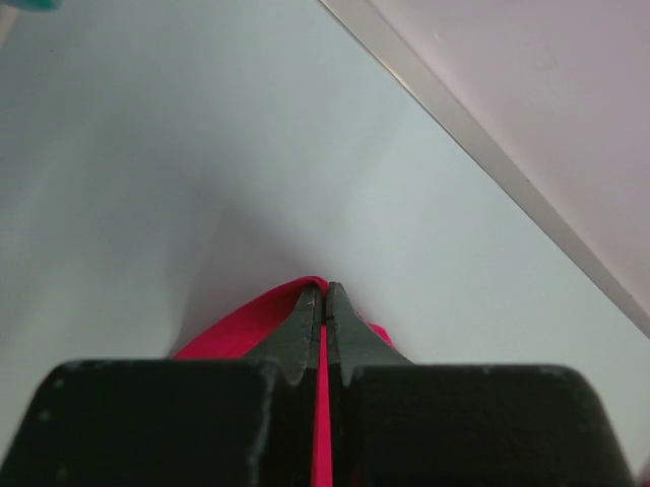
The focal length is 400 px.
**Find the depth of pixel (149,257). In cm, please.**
15.5 cm

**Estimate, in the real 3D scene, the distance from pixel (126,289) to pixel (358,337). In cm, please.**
10.4 cm

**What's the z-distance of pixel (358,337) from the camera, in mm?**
92 mm

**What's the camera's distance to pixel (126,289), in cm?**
15.2 cm

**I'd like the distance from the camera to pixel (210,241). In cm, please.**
16.7 cm

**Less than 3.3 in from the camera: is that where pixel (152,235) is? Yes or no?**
No

